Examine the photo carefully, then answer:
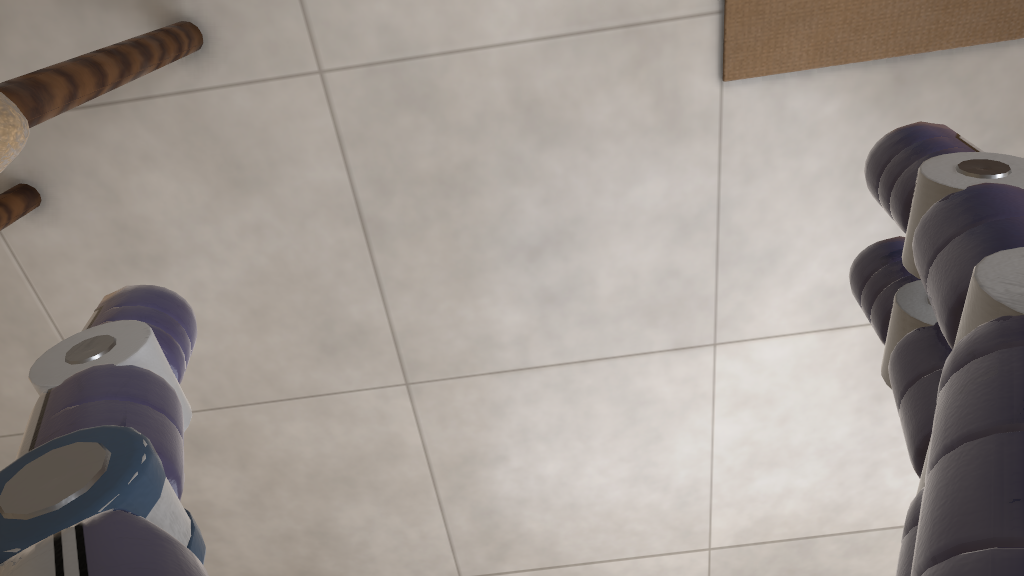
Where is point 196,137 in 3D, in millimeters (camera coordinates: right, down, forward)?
(-495, -236, 1014)

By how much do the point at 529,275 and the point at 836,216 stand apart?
54.1 centimetres

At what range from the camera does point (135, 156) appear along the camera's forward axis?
40.41 inches

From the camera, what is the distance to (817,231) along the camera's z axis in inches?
44.54

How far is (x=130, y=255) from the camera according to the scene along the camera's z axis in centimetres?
111.2

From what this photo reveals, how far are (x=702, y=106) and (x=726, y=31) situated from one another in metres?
0.114

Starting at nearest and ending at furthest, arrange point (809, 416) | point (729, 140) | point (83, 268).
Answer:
point (729, 140), point (83, 268), point (809, 416)

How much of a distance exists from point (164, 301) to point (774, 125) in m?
1.065

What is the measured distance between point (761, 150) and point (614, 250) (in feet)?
0.946

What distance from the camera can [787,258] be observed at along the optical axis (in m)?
1.156

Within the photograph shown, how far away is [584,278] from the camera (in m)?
1.163

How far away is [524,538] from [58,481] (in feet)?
5.036

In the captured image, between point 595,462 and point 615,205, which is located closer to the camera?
point 615,205

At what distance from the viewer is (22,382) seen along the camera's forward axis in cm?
123.7

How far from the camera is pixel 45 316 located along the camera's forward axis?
1167mm

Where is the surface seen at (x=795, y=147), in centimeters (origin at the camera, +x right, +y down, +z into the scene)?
(46.2, -22.9, 105.4)

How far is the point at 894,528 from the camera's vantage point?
5.013 feet

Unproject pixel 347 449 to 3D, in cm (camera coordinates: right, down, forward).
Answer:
(-34.3, 33.7, 134.9)

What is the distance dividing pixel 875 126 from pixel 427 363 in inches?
34.44

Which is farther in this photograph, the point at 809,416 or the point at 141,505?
the point at 809,416

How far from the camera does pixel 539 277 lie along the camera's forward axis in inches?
45.64

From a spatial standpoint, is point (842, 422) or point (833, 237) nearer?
point (833, 237)

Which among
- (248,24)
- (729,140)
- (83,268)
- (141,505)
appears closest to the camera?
(141,505)
